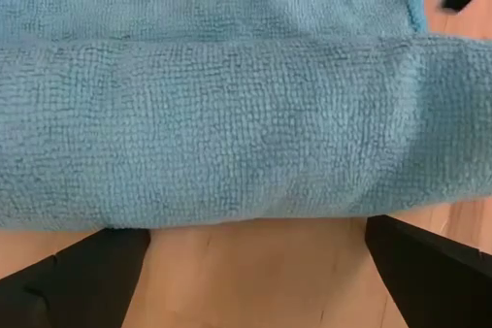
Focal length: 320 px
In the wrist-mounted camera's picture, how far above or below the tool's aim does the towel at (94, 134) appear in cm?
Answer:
That's 3.8cm up, gripper frame.
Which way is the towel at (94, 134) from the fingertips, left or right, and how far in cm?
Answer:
Roughly 4.7cm to the left for the towel at (94, 134).
